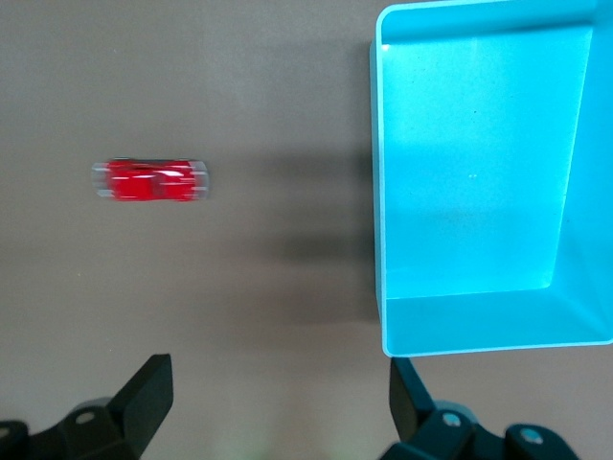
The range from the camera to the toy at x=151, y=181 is 0.409 m.
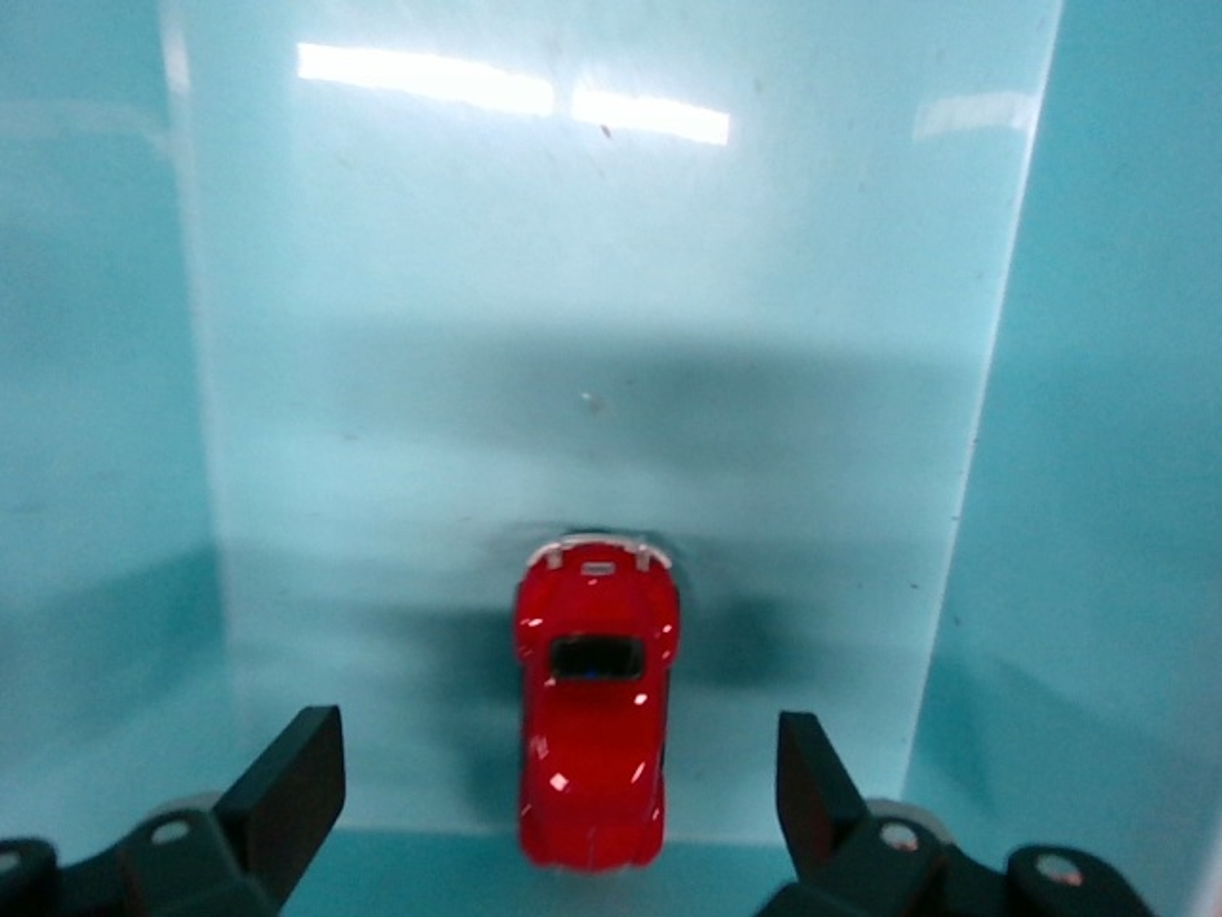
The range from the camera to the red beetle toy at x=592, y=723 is 0.192 m.
